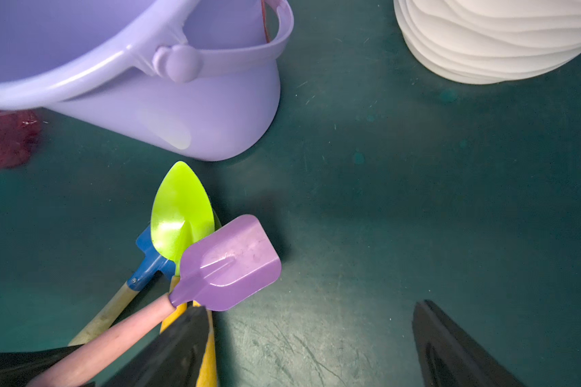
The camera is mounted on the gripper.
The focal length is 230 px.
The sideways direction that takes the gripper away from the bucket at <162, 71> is right.
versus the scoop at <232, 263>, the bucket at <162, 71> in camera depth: closer
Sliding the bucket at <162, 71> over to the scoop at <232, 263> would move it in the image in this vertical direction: down.
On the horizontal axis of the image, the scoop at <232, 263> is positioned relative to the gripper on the left.
